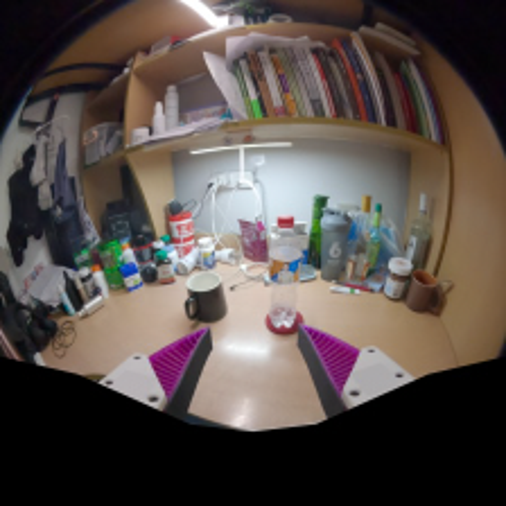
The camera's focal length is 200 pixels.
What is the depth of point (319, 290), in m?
0.57
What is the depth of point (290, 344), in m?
0.39
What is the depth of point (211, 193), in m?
0.90
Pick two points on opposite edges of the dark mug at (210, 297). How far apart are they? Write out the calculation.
Actual span ~ 8.8 cm
Endpoints: (188, 297), (224, 297)
Span in pixels = 224 - 188 = 36 px
